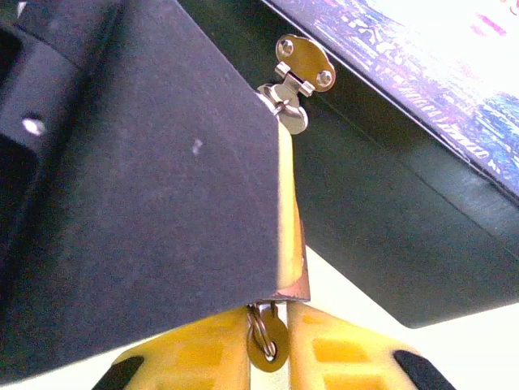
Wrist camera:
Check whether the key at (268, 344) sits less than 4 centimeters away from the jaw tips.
yes

